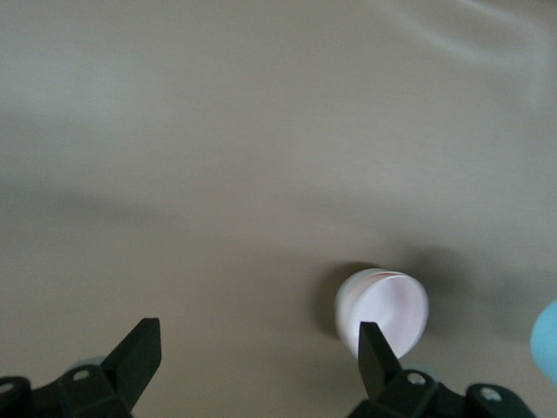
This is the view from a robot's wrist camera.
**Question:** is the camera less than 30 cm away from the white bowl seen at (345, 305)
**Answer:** No

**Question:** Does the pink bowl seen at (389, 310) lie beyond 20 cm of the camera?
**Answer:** Yes

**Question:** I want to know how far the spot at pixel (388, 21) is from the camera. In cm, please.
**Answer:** 41.7 cm

